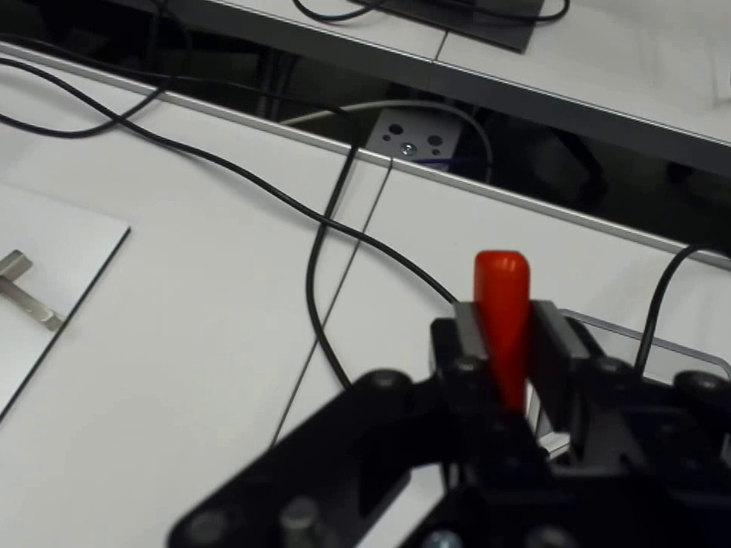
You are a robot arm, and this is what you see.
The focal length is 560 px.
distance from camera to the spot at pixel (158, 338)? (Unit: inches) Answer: 17.6 in
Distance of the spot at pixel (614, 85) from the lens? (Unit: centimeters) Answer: 61.7 cm
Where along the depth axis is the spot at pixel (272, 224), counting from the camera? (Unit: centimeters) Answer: 51.1 cm
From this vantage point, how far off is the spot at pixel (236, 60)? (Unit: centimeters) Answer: 167.1 cm
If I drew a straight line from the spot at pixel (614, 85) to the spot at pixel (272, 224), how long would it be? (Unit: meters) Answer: 0.416 m
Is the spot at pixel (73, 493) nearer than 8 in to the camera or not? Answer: no
